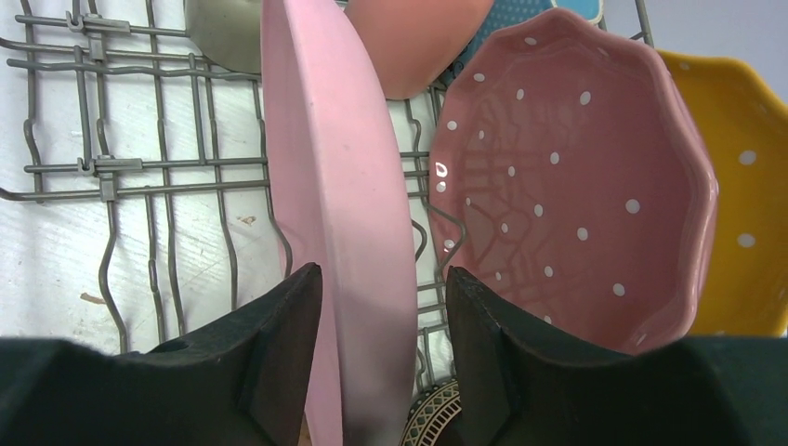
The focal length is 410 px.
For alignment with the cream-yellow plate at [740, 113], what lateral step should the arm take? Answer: 18.3 cm right
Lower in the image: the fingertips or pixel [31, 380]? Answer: pixel [31, 380]
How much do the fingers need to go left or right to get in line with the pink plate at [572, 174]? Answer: 9.3 cm right
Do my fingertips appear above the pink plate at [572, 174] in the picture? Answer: no
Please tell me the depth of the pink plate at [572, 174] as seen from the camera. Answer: 20.0 cm
